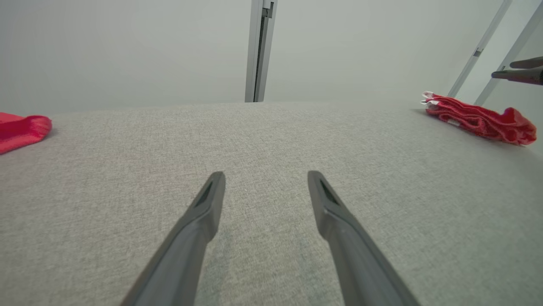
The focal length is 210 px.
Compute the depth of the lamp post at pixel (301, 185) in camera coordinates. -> not in frame
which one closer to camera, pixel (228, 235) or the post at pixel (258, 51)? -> pixel (228, 235)
